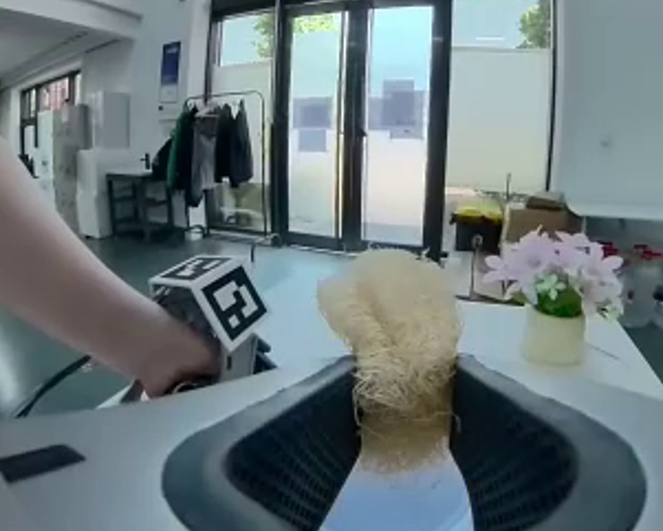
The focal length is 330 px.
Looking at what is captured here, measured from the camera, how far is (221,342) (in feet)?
0.94

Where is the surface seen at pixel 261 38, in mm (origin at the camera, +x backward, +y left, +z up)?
(-2897, 811, 2218)

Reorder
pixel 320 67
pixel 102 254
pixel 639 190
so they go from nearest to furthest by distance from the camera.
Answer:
pixel 639 190 → pixel 320 67 → pixel 102 254

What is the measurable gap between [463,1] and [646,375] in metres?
3.00

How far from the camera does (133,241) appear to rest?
3.54m

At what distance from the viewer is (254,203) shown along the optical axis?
3.55 meters

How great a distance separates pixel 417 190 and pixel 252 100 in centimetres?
188.5

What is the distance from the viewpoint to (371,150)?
2.81 meters

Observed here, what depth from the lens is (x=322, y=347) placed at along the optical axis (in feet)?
1.77

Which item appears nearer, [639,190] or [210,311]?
[210,311]

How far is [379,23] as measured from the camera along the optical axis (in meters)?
2.40

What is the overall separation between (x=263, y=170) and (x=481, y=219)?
2.16 metres

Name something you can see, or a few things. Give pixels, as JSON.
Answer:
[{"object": "sponge", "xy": [399, 336]}]

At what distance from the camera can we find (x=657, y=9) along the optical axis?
1.21 meters

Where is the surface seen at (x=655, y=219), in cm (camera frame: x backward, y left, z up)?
(-136.5, -186.5, 17.8)

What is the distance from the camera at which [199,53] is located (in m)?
3.06

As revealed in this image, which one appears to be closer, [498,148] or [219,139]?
[498,148]

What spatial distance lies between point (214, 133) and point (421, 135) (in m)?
1.87
